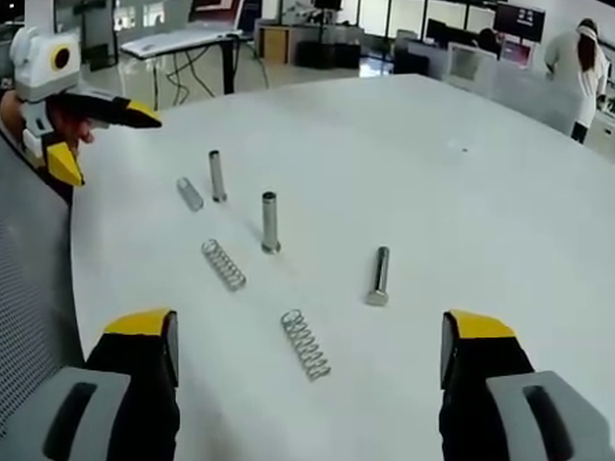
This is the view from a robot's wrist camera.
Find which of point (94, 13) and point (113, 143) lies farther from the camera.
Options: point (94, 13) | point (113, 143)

point (94, 13)

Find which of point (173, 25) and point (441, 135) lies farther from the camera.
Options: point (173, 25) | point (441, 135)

point (173, 25)

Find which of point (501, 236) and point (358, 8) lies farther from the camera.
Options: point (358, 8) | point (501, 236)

point (358, 8)

